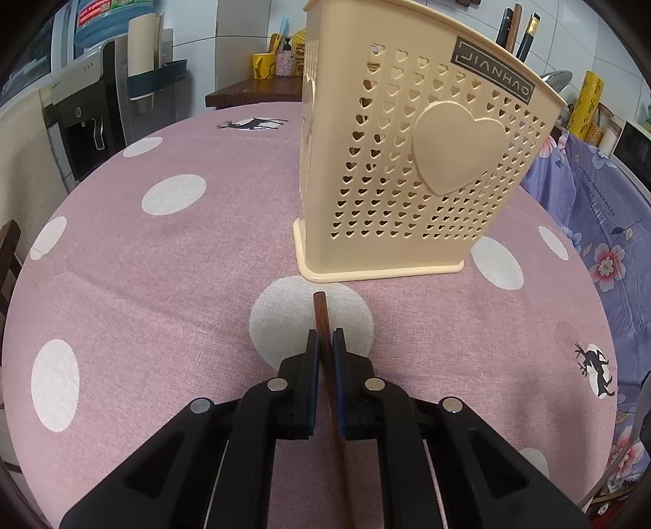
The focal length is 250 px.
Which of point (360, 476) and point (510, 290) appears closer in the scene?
point (360, 476)

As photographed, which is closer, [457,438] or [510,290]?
[457,438]

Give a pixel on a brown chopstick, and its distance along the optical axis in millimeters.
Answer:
(322, 318), 140 millimeters

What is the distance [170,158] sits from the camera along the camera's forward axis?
0.811 ft

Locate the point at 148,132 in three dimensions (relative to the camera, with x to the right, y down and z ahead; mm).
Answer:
(-522, -411, 506)

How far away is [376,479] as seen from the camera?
88mm

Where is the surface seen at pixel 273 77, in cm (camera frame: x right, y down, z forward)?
(-19.1, -71.1, 68.8)

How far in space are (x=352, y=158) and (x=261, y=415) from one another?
0.098m

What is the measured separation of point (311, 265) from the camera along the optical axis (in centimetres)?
15.3

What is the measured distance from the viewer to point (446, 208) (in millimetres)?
125

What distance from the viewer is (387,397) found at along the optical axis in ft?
0.232

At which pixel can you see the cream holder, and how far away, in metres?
(407, 163), 0.098 metres

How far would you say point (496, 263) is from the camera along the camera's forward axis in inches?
7.76

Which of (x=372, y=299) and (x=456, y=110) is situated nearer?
(x=456, y=110)

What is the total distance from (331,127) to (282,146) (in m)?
0.231

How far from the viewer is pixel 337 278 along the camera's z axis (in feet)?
0.518

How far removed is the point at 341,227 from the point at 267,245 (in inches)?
2.66

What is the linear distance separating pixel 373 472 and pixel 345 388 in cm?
6.0

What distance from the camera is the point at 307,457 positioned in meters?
0.094
